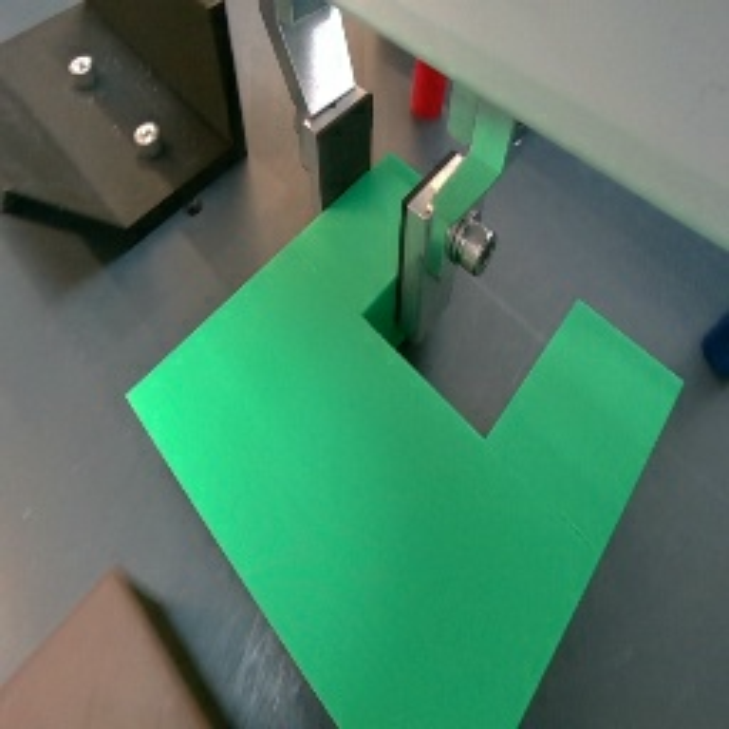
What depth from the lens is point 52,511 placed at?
0.128 meters

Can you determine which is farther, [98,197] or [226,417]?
[98,197]

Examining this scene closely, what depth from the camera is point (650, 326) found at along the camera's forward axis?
0.535 feet

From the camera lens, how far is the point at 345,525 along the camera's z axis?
0.102m

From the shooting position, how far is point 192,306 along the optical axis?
0.159 metres

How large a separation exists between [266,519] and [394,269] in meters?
0.067

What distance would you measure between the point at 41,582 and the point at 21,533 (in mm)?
13

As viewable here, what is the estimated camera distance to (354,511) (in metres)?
0.104

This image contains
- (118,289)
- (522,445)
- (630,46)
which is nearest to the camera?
(630,46)

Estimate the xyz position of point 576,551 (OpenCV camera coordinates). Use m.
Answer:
(0.050, 0.032, 0.099)

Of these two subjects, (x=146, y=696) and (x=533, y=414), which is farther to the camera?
(x=533, y=414)

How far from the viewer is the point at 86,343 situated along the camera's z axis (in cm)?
15.1

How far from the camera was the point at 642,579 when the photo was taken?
127 millimetres

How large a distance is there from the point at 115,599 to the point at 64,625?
0.010 metres

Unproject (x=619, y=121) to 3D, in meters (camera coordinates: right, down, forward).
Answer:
(0.037, -0.026, 0.062)

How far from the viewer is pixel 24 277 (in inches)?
6.35

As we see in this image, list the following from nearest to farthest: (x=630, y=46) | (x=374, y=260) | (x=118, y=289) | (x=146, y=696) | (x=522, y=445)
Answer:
1. (x=630, y=46)
2. (x=146, y=696)
3. (x=522, y=445)
4. (x=374, y=260)
5. (x=118, y=289)

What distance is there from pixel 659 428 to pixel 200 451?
11.6 cm

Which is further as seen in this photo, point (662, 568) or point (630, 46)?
point (662, 568)

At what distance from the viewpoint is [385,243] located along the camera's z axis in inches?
5.47

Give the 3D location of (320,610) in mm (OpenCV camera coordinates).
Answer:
(-8, 40, 95)

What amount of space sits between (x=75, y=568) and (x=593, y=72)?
0.481ft

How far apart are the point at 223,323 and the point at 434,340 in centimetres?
7.2
